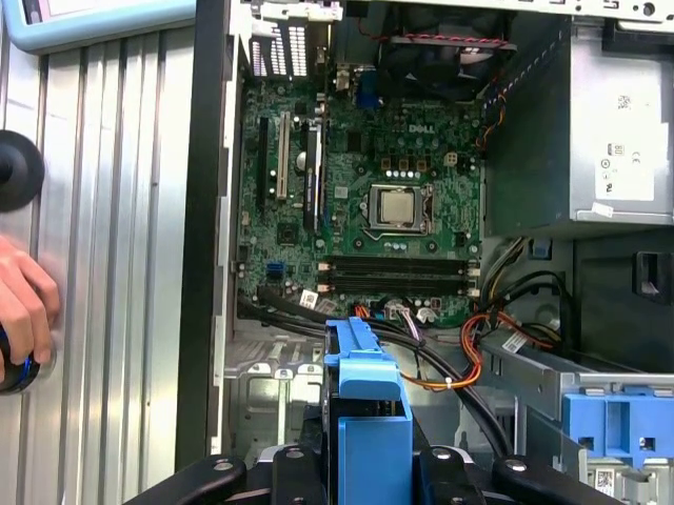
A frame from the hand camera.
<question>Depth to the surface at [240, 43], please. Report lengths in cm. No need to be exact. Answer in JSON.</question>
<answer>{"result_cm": 35}</answer>
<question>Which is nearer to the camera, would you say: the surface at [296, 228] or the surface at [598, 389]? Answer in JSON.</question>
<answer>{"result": "surface at [598, 389]"}</answer>
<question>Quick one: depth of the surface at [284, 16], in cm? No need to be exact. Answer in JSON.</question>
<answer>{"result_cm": 31}</answer>
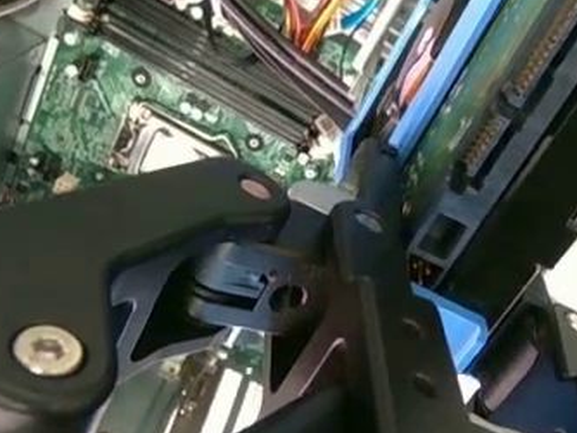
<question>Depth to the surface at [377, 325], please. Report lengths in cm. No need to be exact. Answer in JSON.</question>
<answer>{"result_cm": 9}</answer>
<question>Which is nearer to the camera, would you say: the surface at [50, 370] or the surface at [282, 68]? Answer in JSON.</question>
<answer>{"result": "surface at [50, 370]"}</answer>
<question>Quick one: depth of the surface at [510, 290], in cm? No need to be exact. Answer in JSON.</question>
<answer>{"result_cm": 13}</answer>
